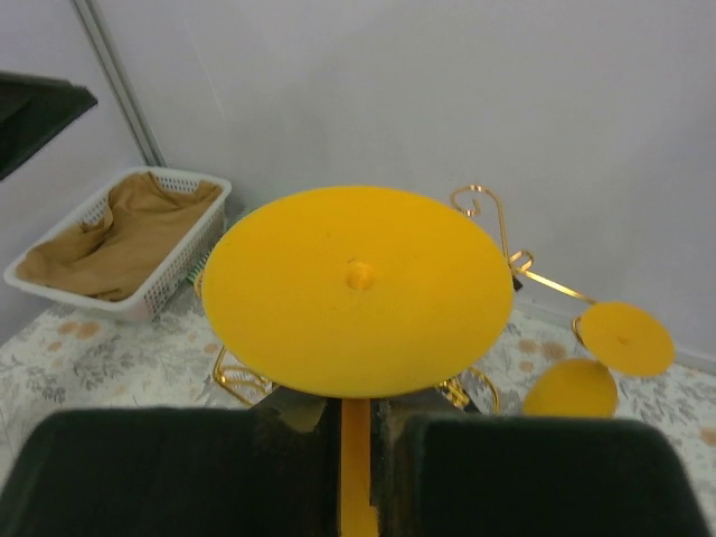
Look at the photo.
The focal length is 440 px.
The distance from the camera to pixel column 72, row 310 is 79 centimetres.
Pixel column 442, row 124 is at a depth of 61 centimetres.
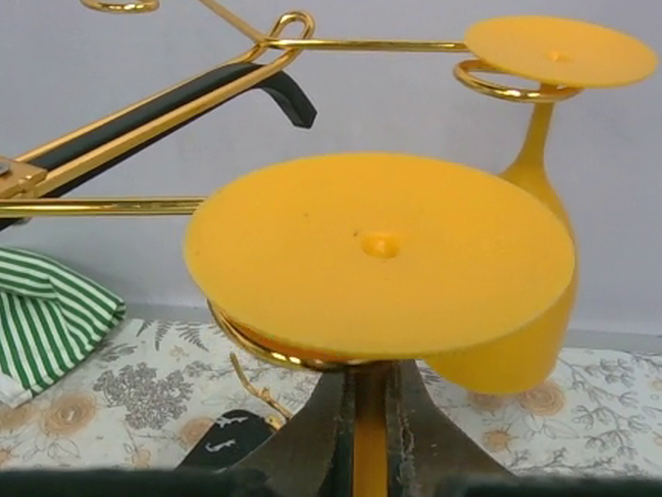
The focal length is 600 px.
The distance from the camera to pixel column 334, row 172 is 14 centimetres.
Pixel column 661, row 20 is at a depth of 36 centimetres.
